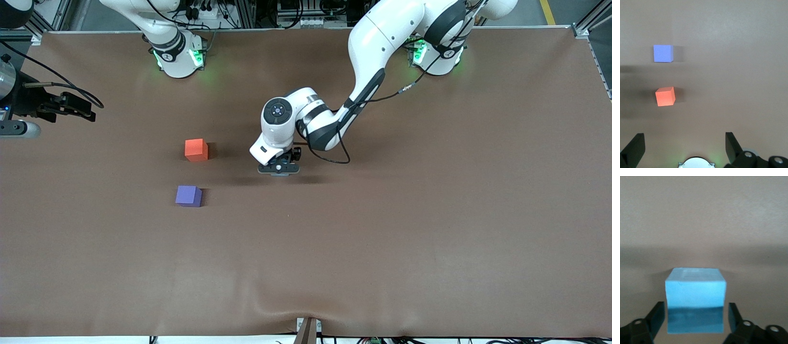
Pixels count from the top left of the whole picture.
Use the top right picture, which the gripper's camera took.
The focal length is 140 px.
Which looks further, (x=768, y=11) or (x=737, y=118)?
(x=737, y=118)

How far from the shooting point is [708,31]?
53.4cm

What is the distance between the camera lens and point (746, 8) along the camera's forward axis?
517 mm

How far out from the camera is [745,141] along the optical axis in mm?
685

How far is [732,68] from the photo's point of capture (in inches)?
22.82

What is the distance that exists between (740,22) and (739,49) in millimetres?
100

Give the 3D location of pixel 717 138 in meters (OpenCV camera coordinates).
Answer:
(0.066, 0.265, 0.675)

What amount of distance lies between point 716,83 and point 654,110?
311mm

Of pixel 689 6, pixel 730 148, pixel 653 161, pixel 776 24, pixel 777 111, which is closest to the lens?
pixel 730 148

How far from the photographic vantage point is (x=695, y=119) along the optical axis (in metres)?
0.64

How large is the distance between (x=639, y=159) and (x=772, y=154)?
76.9cm

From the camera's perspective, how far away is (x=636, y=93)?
593 millimetres

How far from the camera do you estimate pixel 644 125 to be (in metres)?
0.64

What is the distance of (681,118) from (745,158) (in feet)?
1.84

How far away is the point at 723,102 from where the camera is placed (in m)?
0.62

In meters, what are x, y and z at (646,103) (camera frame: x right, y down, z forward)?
(-0.260, 0.087, 0.608)

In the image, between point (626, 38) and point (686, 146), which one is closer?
point (626, 38)
